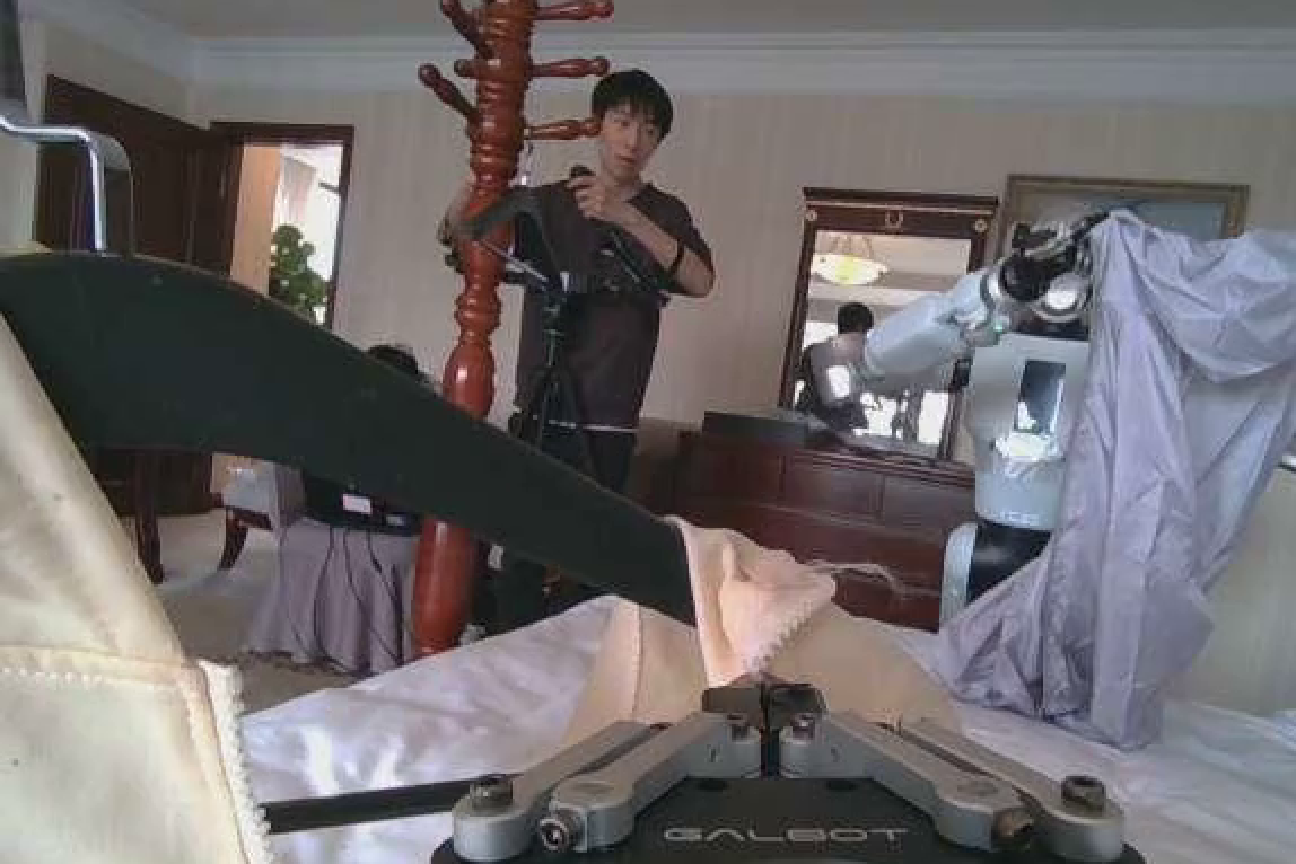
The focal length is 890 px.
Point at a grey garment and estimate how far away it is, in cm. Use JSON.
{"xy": [1211, 332], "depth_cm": 94.2}
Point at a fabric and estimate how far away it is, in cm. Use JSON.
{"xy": [615, 323], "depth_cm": 224.1}
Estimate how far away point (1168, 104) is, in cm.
314.7
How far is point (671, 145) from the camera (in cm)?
382.1
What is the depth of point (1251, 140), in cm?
306.2
